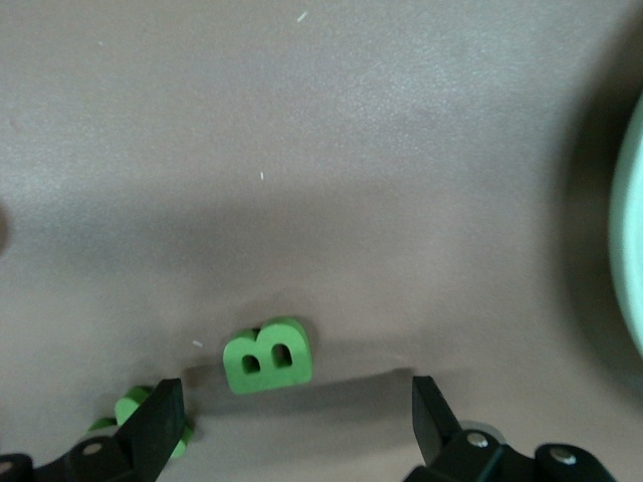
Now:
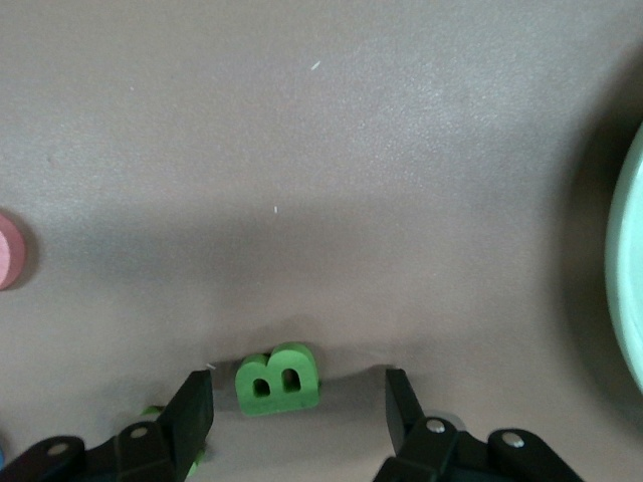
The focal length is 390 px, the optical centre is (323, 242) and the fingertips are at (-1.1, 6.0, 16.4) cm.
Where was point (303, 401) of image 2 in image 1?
[295, 377]
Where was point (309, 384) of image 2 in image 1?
[301, 359]
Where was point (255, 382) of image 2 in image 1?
[244, 358]
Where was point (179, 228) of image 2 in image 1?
[159, 197]
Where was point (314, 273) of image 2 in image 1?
[306, 253]
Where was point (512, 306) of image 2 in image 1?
[517, 293]
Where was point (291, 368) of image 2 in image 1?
[281, 343]
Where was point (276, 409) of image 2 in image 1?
[267, 385]
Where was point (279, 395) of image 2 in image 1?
[270, 371]
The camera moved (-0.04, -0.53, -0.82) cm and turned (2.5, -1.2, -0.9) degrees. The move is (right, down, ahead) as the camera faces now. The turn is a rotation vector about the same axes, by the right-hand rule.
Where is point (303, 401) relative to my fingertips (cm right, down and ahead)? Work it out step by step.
Match in image 1: (295, 377)
Lens distortion: small
Corrected for the turn = (295, 377) rotated by (-2.5, 1.2, 0.9) degrees = (301, 396)
Parallax in y = 396 - 401 = -5 px, too small to triangulate
Depth ~ 14.8 cm
Right of the camera = (x - centre x) * depth / focal length = (303 - 323) * 14.8 / 390 = -0.8 cm
Down from the camera = (y - centre y) * depth / focal length = (401 - 242) * 14.8 / 390 = 6.0 cm
From the fingertips = (right, down, depth) - fingertips = (-0.8, 6.0, 14.8) - (-1.1, 6.0, 16.4) = (0.3, 0.0, -1.6) cm
If I closed now, would that point be between the fingertips? yes
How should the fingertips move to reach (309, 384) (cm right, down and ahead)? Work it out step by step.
Match in image 1: (301, 359)
Lens distortion: small
Corrected for the turn = (301, 359) rotated by (-2.5, 1.2, 0.9) degrees = (307, 377)
Parallax in y = 377 - 384 = -7 px, too small to triangulate
Depth ~ 14.6 cm
Right of the camera = (x - centre x) * depth / focal length = (309 - 323) * 14.6 / 390 = -0.5 cm
Down from the camera = (y - centre y) * depth / focal length = (384 - 242) * 14.6 / 390 = 5.3 cm
From the fingertips = (right, down, depth) - fingertips = (-0.5, 5.3, 14.6) - (-1.1, 6.0, 16.4) = (0.6, -0.7, -1.8) cm
If I closed now, would that point be between the fingertips? yes
